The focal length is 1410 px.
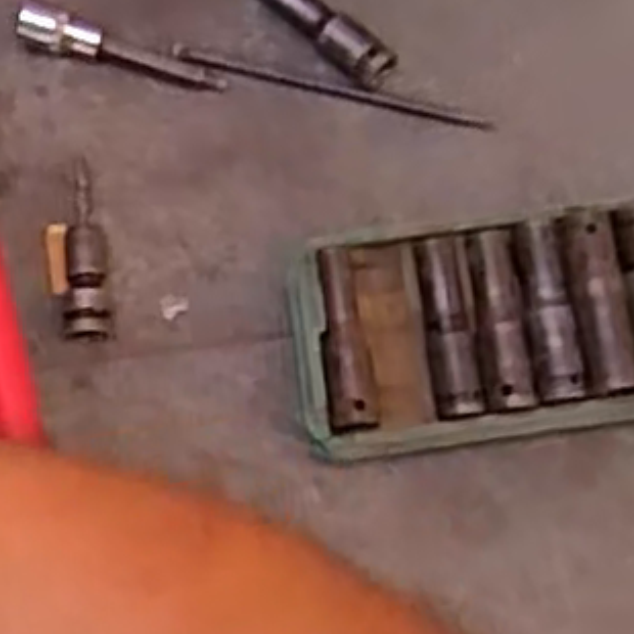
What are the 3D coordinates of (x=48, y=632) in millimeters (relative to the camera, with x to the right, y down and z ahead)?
(-50, 58, 263)

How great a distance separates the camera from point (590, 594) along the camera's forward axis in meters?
0.624

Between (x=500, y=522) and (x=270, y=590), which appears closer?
(x=270, y=590)

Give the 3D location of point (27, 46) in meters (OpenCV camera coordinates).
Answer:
(-0.135, -0.126, 0.647)

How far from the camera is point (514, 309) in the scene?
616 mm

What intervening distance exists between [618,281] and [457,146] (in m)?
0.099

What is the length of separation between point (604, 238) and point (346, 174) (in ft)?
0.393

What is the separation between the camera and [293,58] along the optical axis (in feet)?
2.176

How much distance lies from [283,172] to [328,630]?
1.256 ft

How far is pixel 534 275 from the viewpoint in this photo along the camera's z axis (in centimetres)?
62.1

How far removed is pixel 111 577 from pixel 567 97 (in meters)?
0.443

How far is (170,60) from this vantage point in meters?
0.655

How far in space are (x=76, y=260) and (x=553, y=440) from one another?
22.2cm

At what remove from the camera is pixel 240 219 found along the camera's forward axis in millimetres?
645

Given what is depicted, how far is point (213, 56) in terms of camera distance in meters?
0.664

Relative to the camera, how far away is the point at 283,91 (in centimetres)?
65.8

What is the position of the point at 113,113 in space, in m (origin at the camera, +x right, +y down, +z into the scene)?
(-0.094, -0.094, 0.648)

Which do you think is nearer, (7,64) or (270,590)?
(270,590)

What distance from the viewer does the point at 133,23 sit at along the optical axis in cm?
66.5

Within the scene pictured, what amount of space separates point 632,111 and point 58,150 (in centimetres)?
26.7
